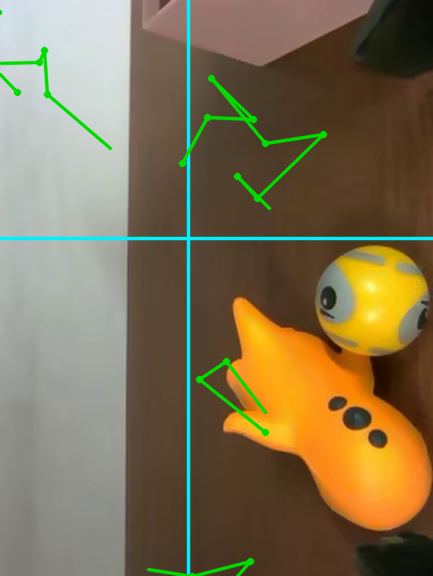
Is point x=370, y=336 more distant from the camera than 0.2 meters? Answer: Yes
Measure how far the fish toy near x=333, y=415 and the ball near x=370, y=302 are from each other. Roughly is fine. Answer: 0.06 meters
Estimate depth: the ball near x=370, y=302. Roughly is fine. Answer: 0.24 meters
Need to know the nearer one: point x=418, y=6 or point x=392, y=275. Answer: Point x=418, y=6
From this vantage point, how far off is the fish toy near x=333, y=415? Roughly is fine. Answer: 0.25 meters
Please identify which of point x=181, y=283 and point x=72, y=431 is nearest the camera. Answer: Point x=181, y=283
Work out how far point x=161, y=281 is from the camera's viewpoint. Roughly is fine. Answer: 0.53 meters
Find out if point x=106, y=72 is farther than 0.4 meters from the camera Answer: Yes
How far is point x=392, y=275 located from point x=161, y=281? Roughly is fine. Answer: 0.33 meters
